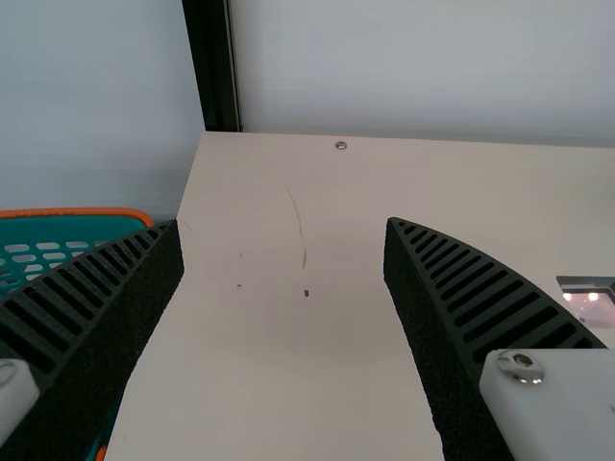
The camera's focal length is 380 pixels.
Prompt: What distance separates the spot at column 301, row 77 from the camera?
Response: Somewhere near 0.452 metres.

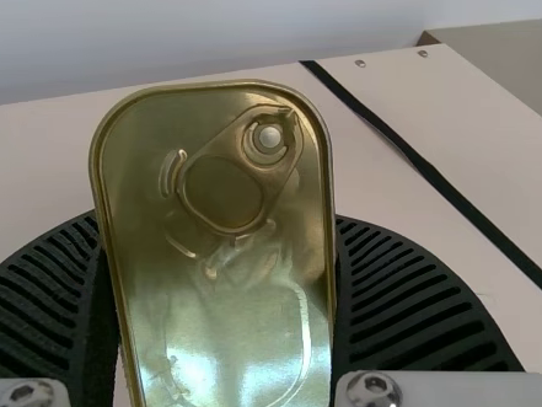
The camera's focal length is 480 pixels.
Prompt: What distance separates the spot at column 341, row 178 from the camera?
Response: Somewhere near 0.447 metres.

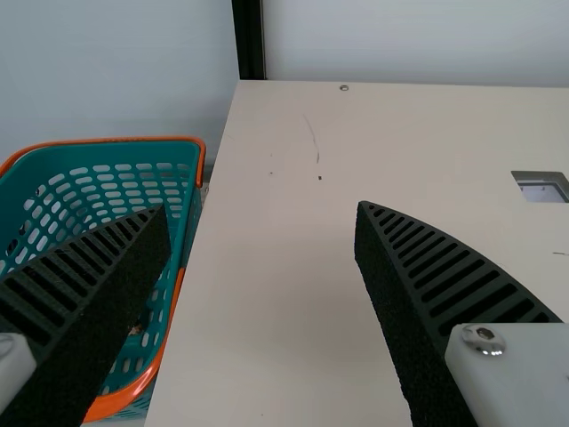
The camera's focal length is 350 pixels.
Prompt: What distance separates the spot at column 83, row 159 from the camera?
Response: Somewhere near 0.538 metres.

